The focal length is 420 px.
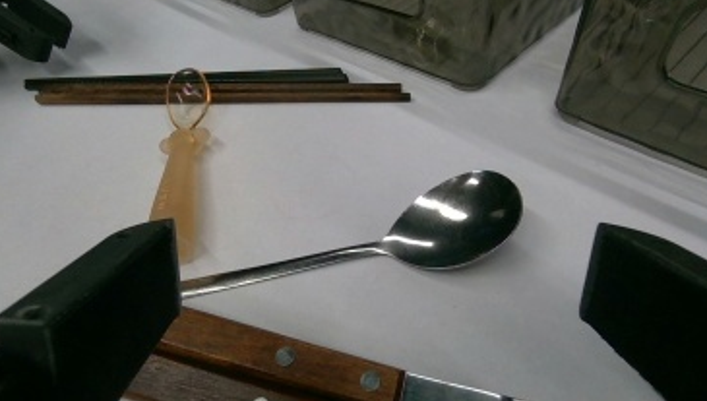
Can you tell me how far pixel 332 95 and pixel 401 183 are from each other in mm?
74

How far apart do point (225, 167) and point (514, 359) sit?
0.151 metres

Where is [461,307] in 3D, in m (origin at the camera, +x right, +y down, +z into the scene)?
(0.037, 0.036, 0.144)

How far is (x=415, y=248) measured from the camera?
0.509ft

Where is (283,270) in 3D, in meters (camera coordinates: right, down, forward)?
(-0.027, 0.027, 0.162)

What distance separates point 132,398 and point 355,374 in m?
0.073

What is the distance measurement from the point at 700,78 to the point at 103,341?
0.632 feet

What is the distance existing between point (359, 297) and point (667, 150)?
5.41 inches

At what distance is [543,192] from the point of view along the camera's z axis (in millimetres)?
172

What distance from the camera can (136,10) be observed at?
0.364 metres

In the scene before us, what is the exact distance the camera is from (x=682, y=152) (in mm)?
170

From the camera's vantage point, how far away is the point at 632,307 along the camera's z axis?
80 millimetres

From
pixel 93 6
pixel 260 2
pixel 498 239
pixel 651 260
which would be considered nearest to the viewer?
pixel 651 260

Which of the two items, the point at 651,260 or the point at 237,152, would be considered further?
the point at 237,152

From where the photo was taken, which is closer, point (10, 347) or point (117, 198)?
point (10, 347)

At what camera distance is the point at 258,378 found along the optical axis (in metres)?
0.128

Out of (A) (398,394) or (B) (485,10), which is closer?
(A) (398,394)

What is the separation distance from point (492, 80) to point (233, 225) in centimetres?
15.2

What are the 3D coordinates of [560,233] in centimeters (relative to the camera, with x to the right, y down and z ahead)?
(7.7, 1.2, 15.9)

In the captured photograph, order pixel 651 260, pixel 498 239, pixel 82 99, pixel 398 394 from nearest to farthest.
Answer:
pixel 651 260, pixel 398 394, pixel 498 239, pixel 82 99

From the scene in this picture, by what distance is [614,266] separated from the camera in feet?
0.271

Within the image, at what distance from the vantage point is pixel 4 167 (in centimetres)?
23.6

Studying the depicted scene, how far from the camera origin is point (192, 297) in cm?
16.0
